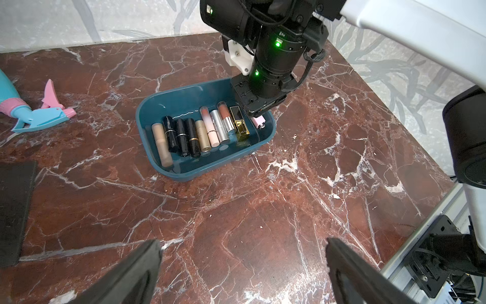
The TCP, moving up or down in the tool frame to center on the dark teal storage box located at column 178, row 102, needs to go 1.2 cm up.
The left/right displacement of the lipstick located at column 205, row 113 relative to the tool tip is 8.1 cm left.
Lining my fingers up with the dark teal storage box takes a sideways move of 13.2 cm left.
The gripper's remaining advance to be level with the lipstick located at column 205, row 113 is 31.2 cm.
The dark teal storage box appears at a camera distance of 35.4 cm.
